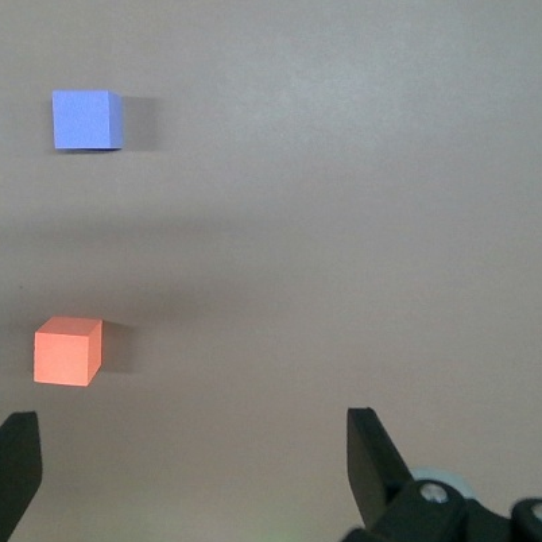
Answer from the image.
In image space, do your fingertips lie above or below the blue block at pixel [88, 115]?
below
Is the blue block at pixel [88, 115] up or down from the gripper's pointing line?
up
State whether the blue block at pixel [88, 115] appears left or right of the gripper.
left
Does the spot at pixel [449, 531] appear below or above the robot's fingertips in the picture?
below
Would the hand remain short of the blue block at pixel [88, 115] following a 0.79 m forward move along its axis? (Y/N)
N
